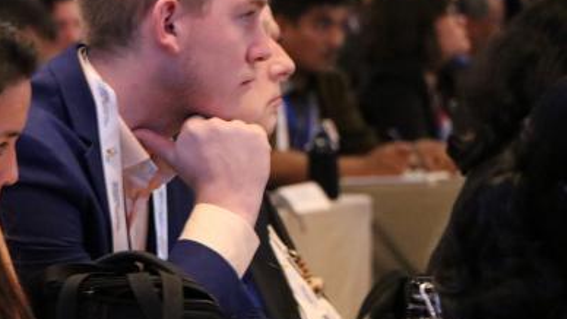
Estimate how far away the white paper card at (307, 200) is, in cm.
964.2
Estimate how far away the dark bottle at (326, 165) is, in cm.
1032.4
